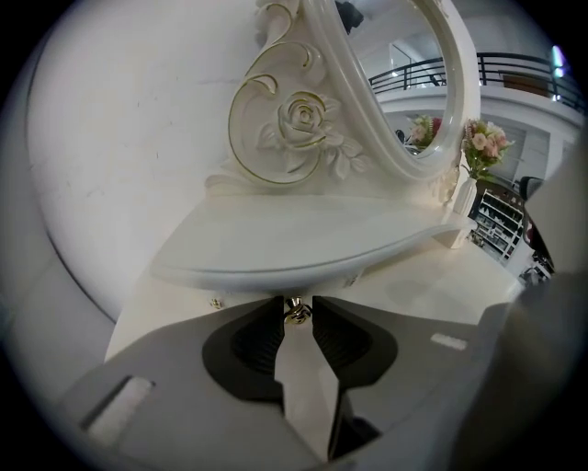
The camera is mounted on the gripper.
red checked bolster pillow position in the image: No red checked bolster pillow in this image.
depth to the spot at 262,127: 13.1 cm.
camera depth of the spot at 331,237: 10.4 cm.
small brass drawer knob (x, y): 296,314
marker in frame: No.
